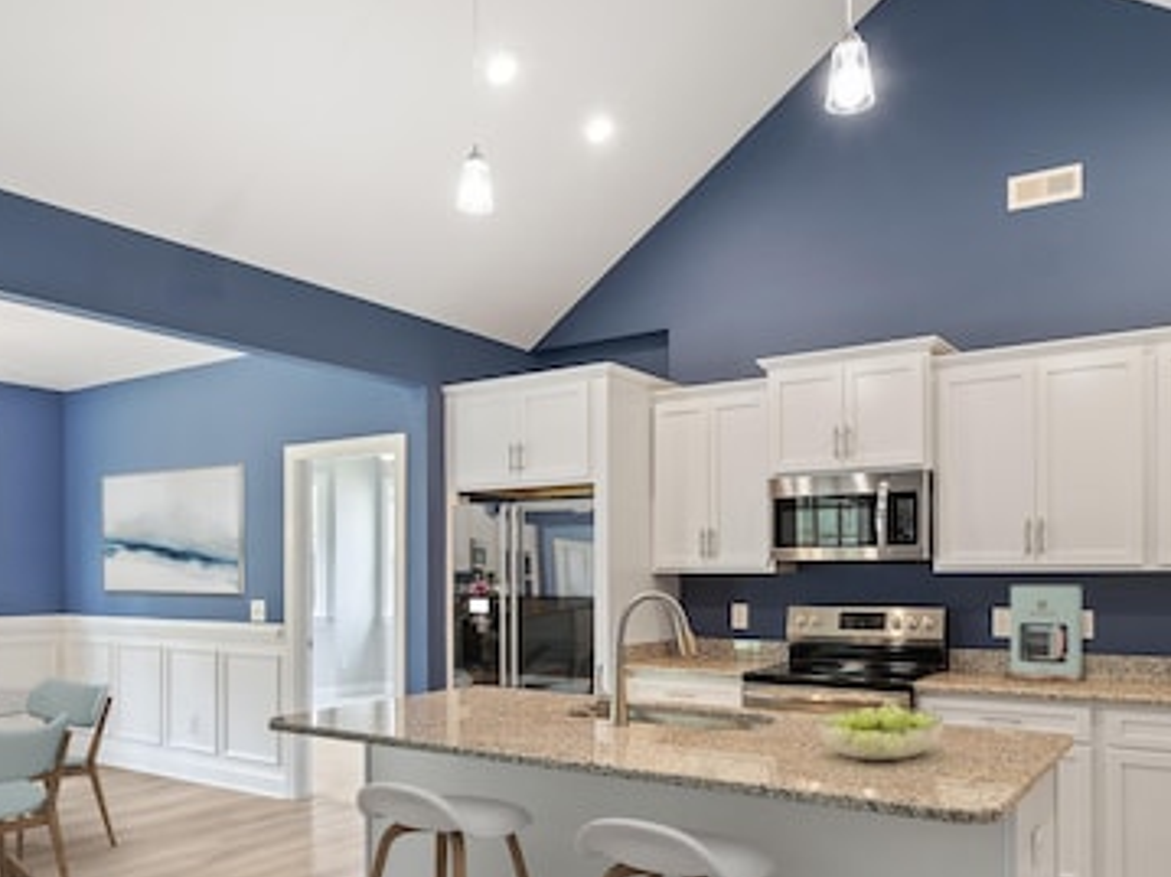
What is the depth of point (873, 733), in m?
2.424
